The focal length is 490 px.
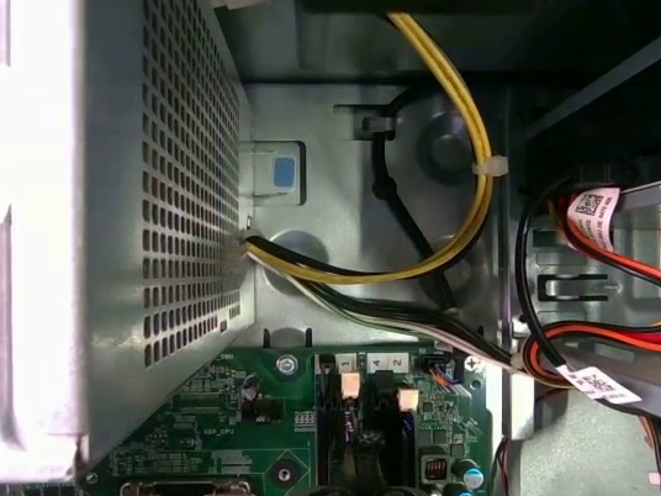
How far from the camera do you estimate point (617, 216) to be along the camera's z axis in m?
0.148

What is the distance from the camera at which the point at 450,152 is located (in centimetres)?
20.7

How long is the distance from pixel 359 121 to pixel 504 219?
2.85 inches

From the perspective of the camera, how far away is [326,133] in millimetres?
206

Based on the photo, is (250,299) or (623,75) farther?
(250,299)

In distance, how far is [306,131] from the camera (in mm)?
205

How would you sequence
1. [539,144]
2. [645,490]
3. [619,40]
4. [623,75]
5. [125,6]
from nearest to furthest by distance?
[125,6] → [623,75] → [619,40] → [539,144] → [645,490]

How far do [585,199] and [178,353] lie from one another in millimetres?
119

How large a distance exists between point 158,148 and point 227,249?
6.5 centimetres

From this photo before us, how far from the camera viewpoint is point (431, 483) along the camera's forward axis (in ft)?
0.596

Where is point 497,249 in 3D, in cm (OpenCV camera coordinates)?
(6.9, 0.1, 20.4)

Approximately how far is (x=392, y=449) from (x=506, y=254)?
91 millimetres

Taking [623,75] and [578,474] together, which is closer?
[623,75]

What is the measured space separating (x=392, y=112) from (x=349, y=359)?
0.102 meters

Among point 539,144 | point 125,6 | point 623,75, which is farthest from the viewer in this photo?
point 539,144

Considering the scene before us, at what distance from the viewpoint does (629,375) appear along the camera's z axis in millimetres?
122

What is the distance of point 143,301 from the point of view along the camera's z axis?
2.67 inches

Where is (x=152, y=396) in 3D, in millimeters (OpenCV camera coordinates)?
(-26, 22, 70)

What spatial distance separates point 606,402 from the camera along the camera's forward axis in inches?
5.05

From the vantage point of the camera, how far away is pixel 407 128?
8.15 inches

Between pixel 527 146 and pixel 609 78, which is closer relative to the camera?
pixel 609 78

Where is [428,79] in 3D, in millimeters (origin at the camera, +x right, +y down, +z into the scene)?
(40, -69, 203)

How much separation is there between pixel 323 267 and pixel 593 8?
0.110 metres
